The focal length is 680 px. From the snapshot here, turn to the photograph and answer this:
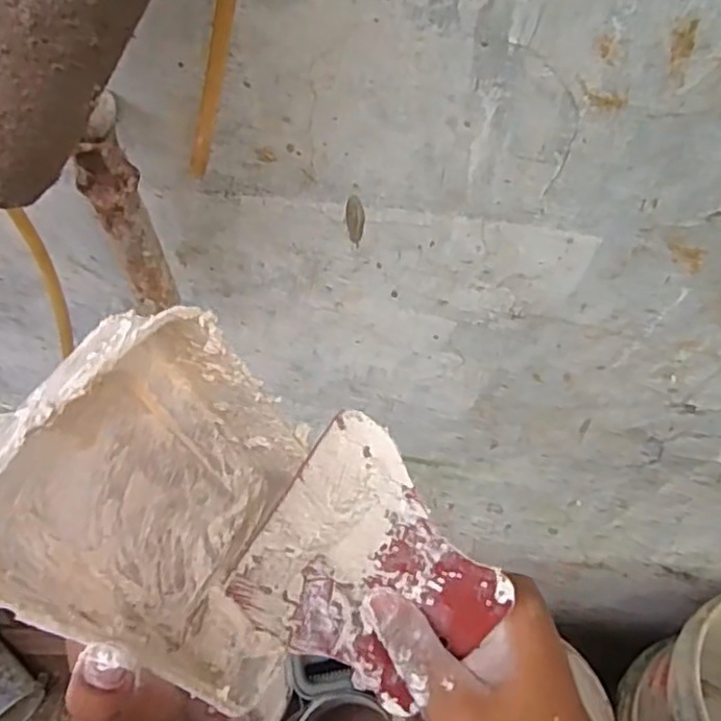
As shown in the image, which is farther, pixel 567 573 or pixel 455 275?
pixel 567 573

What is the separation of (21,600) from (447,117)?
11.48 inches

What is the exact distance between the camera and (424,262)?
1.513 feet

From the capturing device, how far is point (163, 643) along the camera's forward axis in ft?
0.98

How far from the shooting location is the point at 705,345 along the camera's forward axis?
493mm

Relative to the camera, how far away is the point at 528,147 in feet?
1.20

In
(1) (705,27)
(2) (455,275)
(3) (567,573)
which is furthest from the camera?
(3) (567,573)

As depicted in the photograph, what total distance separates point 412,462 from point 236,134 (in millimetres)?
454

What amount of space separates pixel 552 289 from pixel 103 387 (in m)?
0.32

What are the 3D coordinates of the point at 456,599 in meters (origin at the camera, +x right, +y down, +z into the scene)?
(0.041, 0.101, 0.286)

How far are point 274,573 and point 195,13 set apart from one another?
10.52 inches

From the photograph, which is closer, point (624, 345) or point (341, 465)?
point (341, 465)

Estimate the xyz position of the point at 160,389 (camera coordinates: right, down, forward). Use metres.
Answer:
(-0.080, 0.012, 0.273)

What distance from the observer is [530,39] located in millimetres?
313

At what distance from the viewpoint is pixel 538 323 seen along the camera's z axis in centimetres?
50.2

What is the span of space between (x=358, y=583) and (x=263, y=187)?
0.808ft

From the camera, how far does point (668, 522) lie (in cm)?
79.1

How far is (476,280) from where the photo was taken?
0.47 meters

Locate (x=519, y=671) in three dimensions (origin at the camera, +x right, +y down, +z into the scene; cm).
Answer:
(6.4, 12.5, 27.2)

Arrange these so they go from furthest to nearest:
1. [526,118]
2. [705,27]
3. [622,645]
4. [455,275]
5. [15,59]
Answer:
[622,645]
[455,275]
[526,118]
[705,27]
[15,59]

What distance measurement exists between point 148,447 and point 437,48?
0.741 feet

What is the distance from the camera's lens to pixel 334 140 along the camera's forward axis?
383 millimetres

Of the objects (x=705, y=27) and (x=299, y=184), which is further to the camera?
(x=299, y=184)
